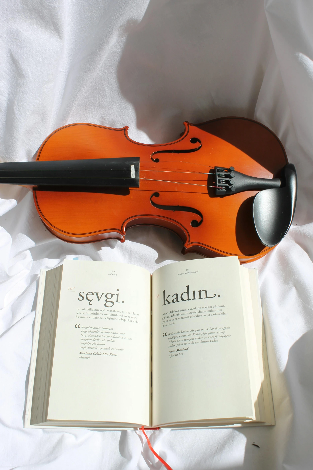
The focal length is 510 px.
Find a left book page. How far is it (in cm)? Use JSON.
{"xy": [101, 346], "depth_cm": 59.1}
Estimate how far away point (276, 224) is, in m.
0.649
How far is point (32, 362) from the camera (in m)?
0.612
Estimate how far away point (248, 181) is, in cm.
65.2
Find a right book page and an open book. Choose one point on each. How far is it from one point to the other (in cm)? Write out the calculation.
Right book page: at (201, 344), depth ≈ 59.1 cm
Open book: at (148, 347), depth ≈ 61.2 cm
Gap in the image plane ≈ 6.1 cm
Depth gap = 61.2 − 59.1 = 2.1 cm
Straight-line distance = √(gap in the image plane² + depth gap²) = √(6.1² + 2.1²) = 6.5 cm
